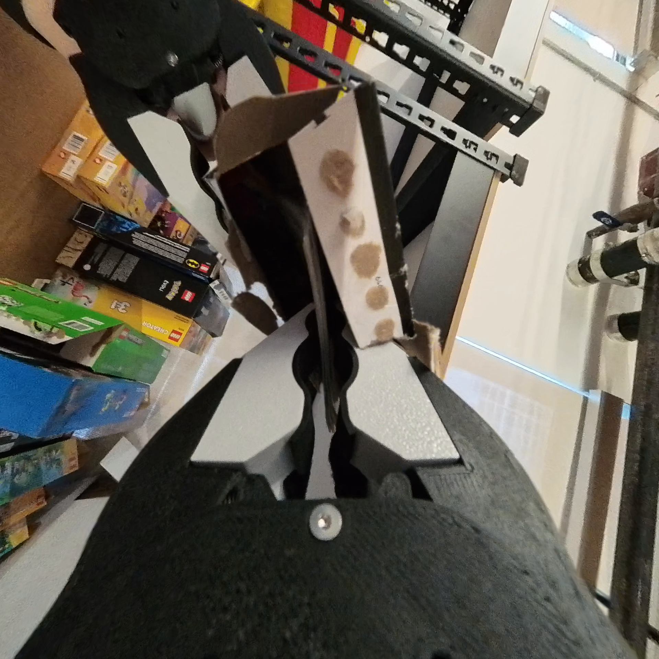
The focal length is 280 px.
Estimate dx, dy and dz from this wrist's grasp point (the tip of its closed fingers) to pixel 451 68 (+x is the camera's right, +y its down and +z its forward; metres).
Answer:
(0.156, -0.317, 0.197)

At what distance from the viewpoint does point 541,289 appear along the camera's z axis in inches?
43.50

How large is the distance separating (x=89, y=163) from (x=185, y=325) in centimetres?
29.5

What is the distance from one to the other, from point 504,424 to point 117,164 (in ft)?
4.147

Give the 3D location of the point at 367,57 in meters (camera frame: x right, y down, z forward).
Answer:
(0.151, -1.089, 1.108)

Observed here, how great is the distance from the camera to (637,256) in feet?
3.063

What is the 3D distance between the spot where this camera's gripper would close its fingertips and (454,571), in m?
0.123

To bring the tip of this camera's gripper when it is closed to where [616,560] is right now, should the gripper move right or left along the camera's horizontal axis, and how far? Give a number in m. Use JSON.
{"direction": "right", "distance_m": 0.833}

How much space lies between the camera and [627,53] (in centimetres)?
146.4

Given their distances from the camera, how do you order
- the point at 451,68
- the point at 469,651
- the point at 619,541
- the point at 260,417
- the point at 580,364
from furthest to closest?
1. the point at 580,364
2. the point at 619,541
3. the point at 451,68
4. the point at 260,417
5. the point at 469,651

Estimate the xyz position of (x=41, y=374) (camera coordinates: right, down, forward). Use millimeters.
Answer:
(-360, 57, 345)

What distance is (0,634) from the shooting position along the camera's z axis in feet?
1.164

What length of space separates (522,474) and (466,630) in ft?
0.112

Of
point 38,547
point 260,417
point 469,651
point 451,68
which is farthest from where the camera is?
point 38,547

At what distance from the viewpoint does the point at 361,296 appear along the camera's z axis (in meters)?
0.091

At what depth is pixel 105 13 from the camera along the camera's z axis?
13.5 cm

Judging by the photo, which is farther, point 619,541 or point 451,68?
point 619,541

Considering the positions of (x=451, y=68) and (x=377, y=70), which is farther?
(x=377, y=70)

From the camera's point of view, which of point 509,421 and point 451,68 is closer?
point 451,68

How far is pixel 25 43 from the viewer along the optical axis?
347mm

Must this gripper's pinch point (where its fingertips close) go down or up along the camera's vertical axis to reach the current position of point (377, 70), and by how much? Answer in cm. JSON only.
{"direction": "up", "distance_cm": 102.4}

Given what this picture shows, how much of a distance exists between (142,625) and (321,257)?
0.281 ft

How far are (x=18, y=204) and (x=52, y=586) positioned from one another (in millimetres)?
578

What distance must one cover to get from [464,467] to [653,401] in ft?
4.186

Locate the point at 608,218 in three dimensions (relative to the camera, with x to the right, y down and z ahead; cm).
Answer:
(104.2, -41.6, 103.5)

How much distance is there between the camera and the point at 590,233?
117.1 cm

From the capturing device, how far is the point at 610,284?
3.861 ft
